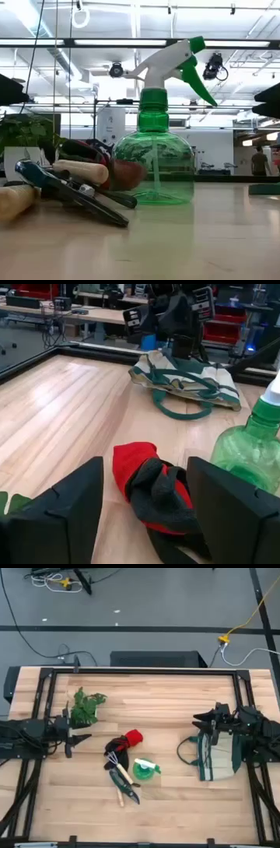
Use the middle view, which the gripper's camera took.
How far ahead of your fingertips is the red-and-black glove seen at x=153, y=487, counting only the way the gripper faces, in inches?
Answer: Approx. 3.8 in.
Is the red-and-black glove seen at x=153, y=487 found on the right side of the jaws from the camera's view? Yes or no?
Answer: Yes.
